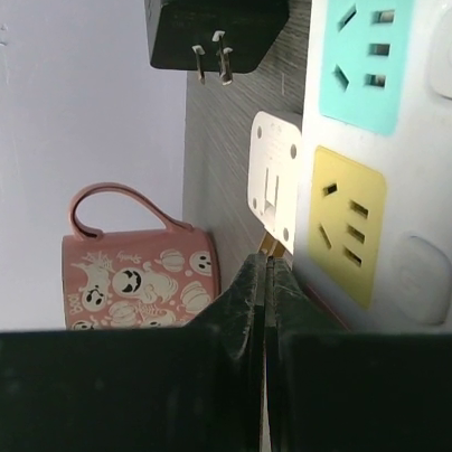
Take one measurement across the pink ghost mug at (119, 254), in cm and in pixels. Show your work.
Actual size ≈ 11.3 cm
Endpoints: (63, 257), (214, 251)
Size in the image = sqrt((214 - 63)^2 + (257 - 251)^2) = 151 px
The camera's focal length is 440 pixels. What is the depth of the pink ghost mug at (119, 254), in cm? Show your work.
Depth = focal length * actual size / size in the image = 440 * 11.3 / 151 = 32.9 cm
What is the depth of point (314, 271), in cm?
12.7
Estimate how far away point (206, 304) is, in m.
0.355
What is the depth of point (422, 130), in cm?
8.4
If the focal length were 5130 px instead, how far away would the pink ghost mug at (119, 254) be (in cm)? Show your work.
Depth = focal length * actual size / size in the image = 5130 * 11.3 / 151 = 383.9 cm
